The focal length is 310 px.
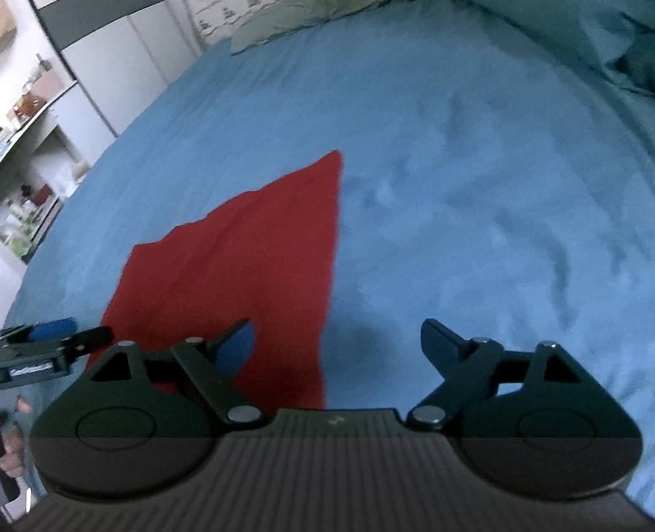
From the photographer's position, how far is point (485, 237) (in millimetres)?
183

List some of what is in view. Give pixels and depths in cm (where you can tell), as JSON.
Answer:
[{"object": "shelves", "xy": [32, 129]}, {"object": "red cloth", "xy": [243, 276]}, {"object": "bed", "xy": [457, 158], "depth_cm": 22.8}]

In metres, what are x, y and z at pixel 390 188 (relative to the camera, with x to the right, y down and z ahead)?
(0.047, -0.058, 0.229)

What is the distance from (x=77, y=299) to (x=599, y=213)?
0.532 metres

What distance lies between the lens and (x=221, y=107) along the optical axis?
52.2 centimetres

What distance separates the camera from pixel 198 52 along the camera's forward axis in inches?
51.45

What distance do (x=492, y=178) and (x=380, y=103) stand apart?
18.1 centimetres

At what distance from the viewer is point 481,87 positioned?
0.282 m

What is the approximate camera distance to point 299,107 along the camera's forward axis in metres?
0.386

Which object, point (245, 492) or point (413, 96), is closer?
point (245, 492)

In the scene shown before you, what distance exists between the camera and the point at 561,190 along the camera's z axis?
17.7 centimetres

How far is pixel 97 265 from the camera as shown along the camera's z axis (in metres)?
0.326

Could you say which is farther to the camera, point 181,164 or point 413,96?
point 181,164

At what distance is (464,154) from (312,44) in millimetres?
624

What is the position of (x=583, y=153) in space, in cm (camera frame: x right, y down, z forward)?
(21.3, -9.3, 18.3)

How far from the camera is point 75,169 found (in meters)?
0.839

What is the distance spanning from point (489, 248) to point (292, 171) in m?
0.191

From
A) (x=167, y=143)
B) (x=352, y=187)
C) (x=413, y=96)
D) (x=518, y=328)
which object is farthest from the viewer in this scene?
(x=167, y=143)
